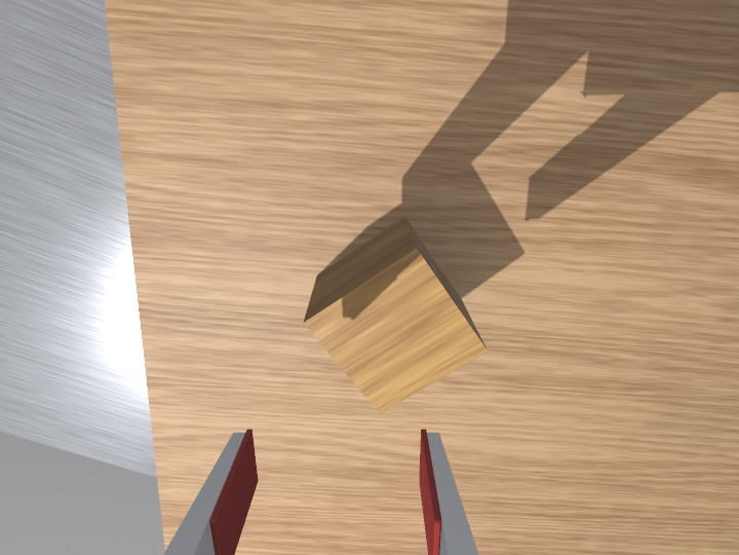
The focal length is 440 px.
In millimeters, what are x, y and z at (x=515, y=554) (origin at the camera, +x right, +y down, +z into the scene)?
(88, 167, 268)

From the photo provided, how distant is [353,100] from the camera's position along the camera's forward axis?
177 millimetres

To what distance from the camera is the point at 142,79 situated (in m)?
0.174

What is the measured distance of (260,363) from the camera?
0.720 ft

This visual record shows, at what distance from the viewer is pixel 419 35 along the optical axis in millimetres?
169

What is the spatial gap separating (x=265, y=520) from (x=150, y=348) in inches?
4.82

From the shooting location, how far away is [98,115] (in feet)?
0.586

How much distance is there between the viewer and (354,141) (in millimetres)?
183

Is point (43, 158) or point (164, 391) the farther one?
point (164, 391)

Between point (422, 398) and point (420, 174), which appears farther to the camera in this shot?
point (422, 398)

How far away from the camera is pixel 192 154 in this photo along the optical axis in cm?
18.4

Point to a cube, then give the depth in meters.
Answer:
(391, 318), 0.158 meters

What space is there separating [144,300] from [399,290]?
0.418 ft

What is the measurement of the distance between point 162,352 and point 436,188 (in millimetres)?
152

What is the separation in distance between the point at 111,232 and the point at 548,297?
0.201 metres

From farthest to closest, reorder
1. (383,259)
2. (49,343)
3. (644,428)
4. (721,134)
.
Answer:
(644,428), (49,343), (721,134), (383,259)

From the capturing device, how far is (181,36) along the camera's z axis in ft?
0.553

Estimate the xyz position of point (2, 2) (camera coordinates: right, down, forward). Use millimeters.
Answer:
(-136, -102, 164)
